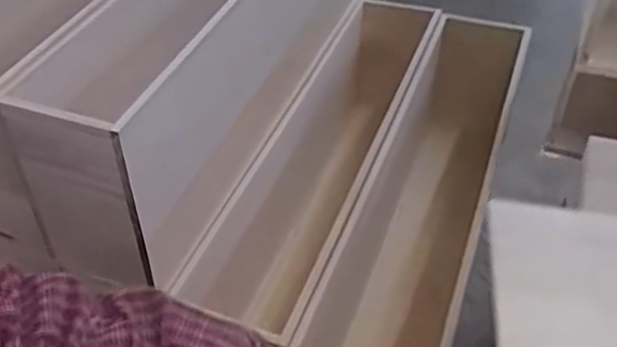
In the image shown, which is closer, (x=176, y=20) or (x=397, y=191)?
(x=176, y=20)

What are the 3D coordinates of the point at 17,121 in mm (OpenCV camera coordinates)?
(-225, -40, 467)

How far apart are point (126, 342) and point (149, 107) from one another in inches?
7.88

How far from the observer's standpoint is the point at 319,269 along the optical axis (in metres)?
0.610

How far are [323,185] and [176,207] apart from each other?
0.418 metres

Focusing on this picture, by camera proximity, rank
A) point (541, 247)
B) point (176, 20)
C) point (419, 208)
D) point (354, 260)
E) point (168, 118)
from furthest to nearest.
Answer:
point (419, 208), point (354, 260), point (176, 20), point (168, 118), point (541, 247)

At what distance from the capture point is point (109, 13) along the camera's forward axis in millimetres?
576

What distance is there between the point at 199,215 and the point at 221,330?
0.881 feet

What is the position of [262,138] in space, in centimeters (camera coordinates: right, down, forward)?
(-5.2, -3.9, 71.3)

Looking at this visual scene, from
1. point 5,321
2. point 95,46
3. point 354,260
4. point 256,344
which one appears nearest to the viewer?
point 5,321

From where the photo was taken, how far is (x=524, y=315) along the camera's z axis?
387 mm

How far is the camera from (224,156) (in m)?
0.622

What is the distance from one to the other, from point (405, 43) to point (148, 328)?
2.527 ft

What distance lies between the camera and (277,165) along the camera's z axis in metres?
0.776

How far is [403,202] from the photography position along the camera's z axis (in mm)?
905

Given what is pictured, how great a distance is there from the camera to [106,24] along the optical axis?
1.894 feet

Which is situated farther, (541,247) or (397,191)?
(397,191)

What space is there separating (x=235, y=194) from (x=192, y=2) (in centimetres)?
20.9

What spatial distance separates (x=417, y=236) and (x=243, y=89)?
1.320 feet

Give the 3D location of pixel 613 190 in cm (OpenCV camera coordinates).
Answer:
(21.8, 1.1, 50.4)

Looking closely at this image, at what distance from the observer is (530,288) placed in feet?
1.308

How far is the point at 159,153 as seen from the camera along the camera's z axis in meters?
0.501

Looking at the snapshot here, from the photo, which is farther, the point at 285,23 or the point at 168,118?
the point at 285,23
